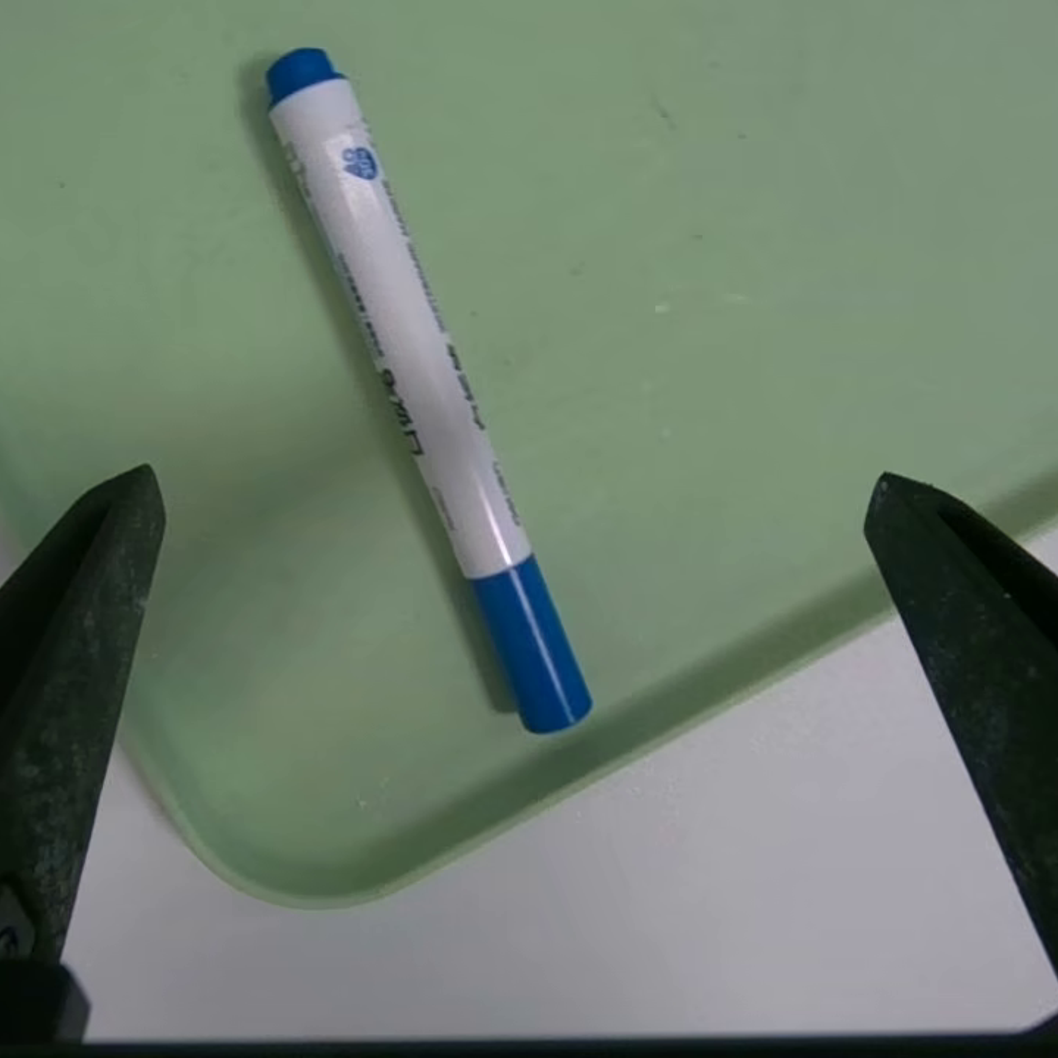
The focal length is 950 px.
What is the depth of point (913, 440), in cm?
22.5
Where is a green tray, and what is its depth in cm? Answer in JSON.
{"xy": [949, 244], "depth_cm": 21.9}
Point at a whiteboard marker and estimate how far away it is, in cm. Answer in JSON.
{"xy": [335, 163], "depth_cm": 17.7}
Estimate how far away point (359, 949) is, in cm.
22.1
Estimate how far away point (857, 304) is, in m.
0.217
